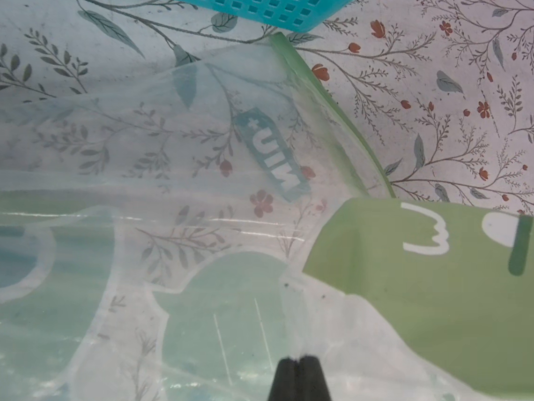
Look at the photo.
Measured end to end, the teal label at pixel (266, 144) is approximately 64 millimeters.
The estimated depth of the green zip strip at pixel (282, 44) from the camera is 226 millimeters.
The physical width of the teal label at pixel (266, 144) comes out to 23 millimeters.
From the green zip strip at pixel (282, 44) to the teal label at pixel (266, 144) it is 72 millimeters.
